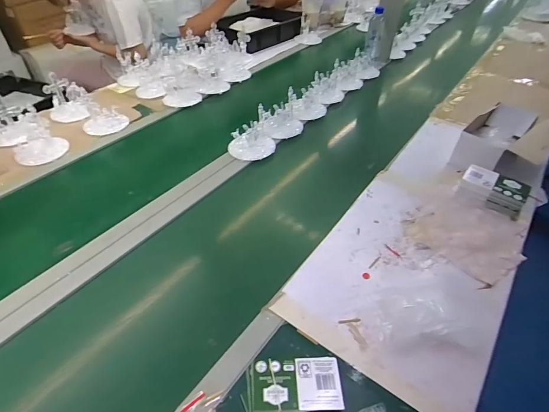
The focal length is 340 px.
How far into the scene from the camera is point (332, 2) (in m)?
1.655

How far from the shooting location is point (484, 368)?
518mm

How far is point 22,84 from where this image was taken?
178.8 centimetres

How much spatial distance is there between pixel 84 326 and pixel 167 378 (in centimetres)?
24.3

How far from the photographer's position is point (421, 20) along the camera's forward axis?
1.568 meters

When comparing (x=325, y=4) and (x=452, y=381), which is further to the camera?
(x=325, y=4)

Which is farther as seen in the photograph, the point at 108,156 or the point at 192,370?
the point at 108,156

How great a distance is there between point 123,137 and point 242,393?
815mm

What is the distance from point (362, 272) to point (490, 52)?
1356 mm

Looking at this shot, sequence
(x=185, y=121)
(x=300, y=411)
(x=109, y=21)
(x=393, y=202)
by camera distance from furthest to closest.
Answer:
1. (x=109, y=21)
2. (x=185, y=121)
3. (x=393, y=202)
4. (x=300, y=411)

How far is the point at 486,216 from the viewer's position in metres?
0.725

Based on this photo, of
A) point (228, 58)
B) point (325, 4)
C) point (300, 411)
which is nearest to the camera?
point (300, 411)

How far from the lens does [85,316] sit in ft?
2.164

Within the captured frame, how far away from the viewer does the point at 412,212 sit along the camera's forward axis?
760 mm

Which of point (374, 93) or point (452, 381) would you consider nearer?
point (452, 381)

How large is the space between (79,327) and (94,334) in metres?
0.032

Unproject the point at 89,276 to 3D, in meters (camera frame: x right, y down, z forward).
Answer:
(-0.368, 0.140, 0.668)

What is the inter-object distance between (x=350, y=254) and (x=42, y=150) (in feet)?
2.819

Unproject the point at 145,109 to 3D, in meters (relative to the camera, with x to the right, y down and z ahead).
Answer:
(-0.447, -0.335, 1.165)

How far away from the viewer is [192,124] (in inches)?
42.95

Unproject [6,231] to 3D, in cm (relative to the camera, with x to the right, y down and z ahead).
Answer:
(-53.4, 5.1, 66.9)

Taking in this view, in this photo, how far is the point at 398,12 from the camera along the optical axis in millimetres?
1252

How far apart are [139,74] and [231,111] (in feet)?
1.206
